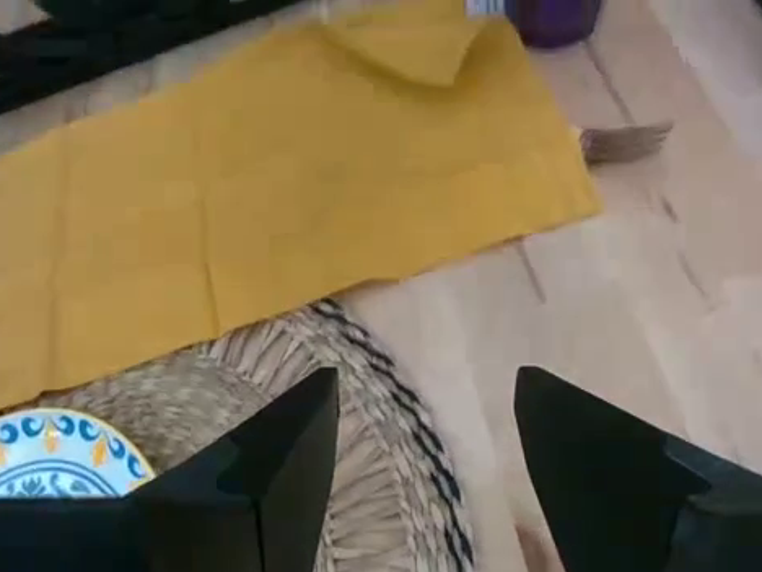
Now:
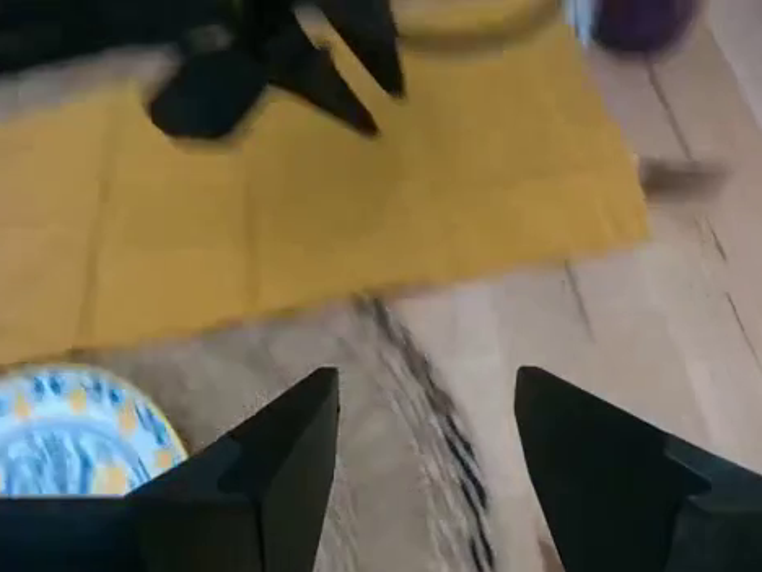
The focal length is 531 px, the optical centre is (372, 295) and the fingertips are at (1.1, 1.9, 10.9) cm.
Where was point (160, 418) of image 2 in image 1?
[131, 450]
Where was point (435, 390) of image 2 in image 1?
[399, 386]
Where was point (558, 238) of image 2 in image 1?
[507, 221]
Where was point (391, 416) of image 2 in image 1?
[358, 416]
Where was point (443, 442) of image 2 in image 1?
[411, 438]
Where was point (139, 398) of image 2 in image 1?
[110, 433]
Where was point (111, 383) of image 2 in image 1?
[82, 422]
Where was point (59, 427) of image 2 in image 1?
[36, 470]
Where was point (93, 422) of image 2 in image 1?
[68, 463]
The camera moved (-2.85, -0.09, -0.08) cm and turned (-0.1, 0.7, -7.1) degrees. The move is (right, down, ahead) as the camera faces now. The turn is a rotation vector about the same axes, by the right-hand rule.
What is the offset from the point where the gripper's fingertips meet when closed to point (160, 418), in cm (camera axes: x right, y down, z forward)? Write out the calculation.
Same point in image 1: (131, 450)
Lens distortion: small
With the camera's turn undone = (131, 450) rotated by (0.1, -0.7, 7.1) degrees = (106, 418)
Parallax in x = 106 − 160 = -54 px
Pixels from centre = 106 − 372 = -266 px
Depth = (focal length × move right − pixels from centre × move ahead) ÷ parallax = (531 × (-2.85) − (-266) × (-0.08)) ÷ (-54) = (-1513.35 − 21.28) ÷ (-54) = -1534.63 ÷ (-54) = 28.4 cm
Right of the camera = (x − centre x) × depth ÷ focal length = (160 − 372) × 28.4 ÷ 531 = -11.3 cm
Down from the camera = (y − centre y) × depth ÷ focal length = (418 − 295) × 28.4 ÷ 531 = 6.6 cm
Offset = (right, down, depth) − fingertips = (-11.3, 6.6, 28.4) − (1.1, 1.9, 10.9) = (-12.4, 4.7, 17.5) cm
Between the fingers? no
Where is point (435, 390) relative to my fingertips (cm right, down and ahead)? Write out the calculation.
Same point in image 1: (399, 386)
Lens distortion: small
With the camera's turn undone = (399, 386) rotated by (0.1, -0.7, 7.1) degrees = (381, 387)
Parallax in x = 381 − 435 = -54 px
Pixels from centre = 381 − 372 = 9 px
Depth = (focal length × move right − pixels from centre × move ahead) ÷ parallax = (531 × (-2.85) − 9 × (-0.08)) ÷ (-54) = (-1513.35 − (-0.72)) ÷ (-54) = -1512.63 ÷ (-54) = 28.0 cm
Right of the camera = (x − centre x) × depth ÷ focal length = (435 − 372) × 28.0 ÷ 531 = 3.3 cm
Down from the camera = (y − centre y) × depth ÷ focal length = (390 − 295) × 28.0 ÷ 531 = 5.0 cm
Offset = (right, down, depth) − fingertips = (3.3, 5.0, 28.0) − (1.1, 1.9, 10.9) = (2.2, 3.1, 17.1) cm
Between the fingers? no
